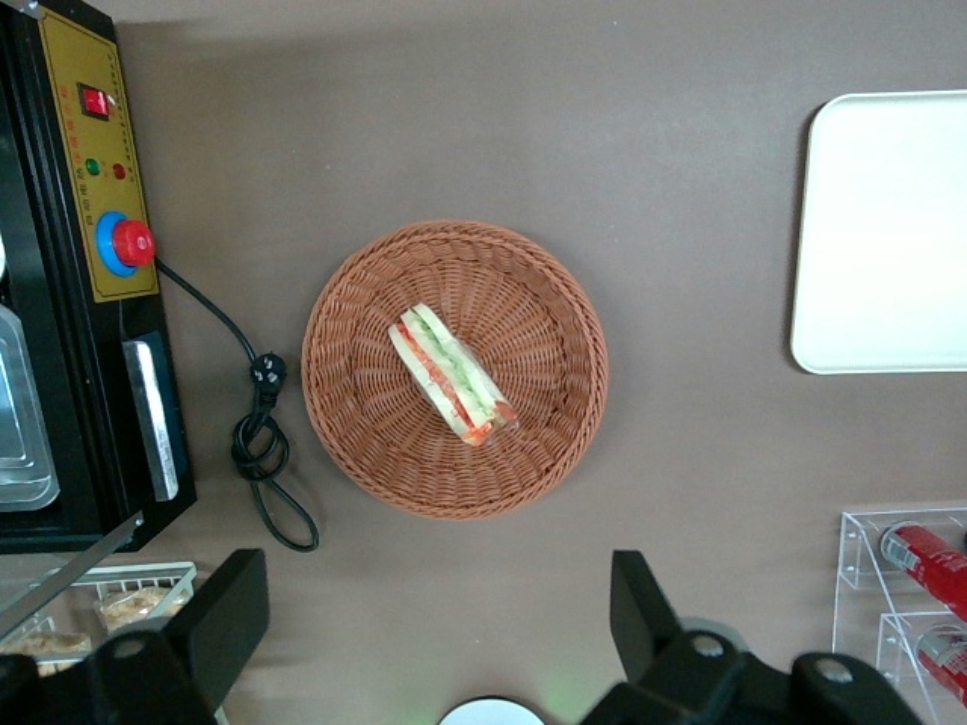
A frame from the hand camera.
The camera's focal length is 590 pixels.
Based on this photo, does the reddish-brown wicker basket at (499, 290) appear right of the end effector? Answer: Yep.
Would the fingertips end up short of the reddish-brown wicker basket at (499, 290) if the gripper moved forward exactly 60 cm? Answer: Nope.
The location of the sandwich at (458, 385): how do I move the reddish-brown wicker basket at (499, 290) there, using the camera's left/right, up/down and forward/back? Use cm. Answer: Left: 3.7 cm; down: 9.2 cm; back: 6.9 cm.
